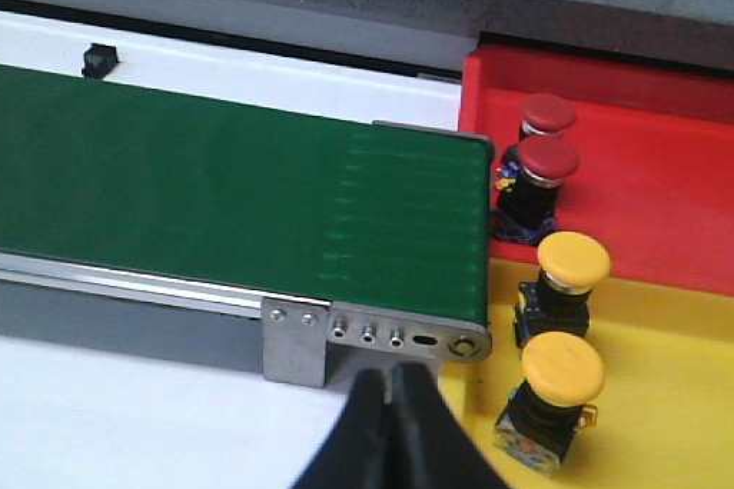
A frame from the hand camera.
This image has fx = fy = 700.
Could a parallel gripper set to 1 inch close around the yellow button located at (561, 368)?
no

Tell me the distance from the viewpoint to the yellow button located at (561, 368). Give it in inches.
12.5 inches

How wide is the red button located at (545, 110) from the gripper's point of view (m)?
0.035 metres

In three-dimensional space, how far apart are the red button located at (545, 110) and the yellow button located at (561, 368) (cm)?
20.2 centimetres

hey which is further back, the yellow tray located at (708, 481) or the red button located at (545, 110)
the red button

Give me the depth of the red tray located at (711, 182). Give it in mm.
546 millimetres

